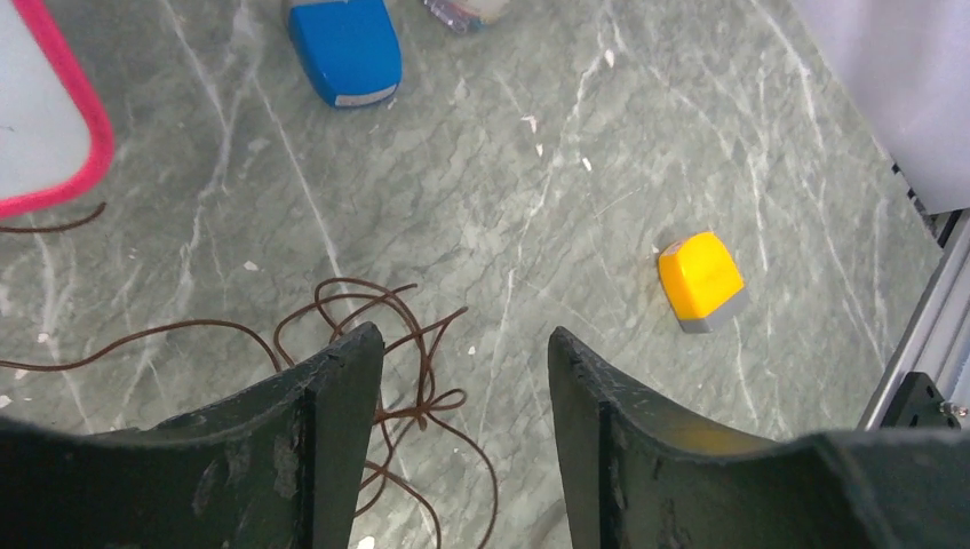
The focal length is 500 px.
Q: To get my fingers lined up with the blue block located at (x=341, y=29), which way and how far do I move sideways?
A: Roughly 58 mm left for the blue block located at (x=341, y=29).
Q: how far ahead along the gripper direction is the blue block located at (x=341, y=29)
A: 141 mm more.
